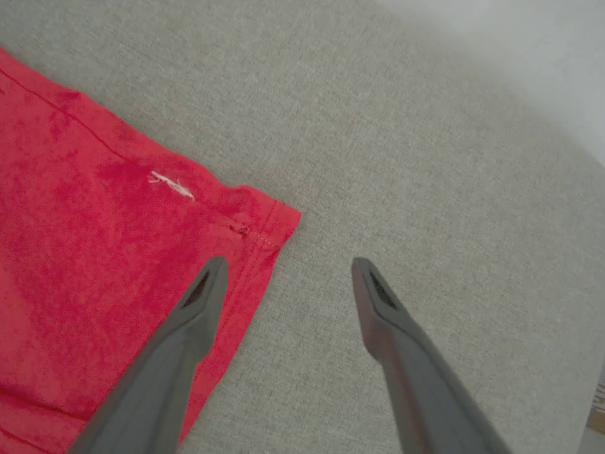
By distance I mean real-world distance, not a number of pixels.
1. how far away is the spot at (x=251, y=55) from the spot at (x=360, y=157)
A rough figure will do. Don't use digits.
Ten centimetres
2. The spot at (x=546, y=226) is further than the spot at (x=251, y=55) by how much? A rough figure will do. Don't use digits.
Five centimetres
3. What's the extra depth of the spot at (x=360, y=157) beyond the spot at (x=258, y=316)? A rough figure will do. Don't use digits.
Three centimetres
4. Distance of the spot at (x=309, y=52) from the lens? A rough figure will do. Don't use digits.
Twenty-two centimetres
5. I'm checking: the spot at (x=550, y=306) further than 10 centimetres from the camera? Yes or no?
Yes
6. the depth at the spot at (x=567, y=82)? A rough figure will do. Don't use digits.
Thirty-two centimetres
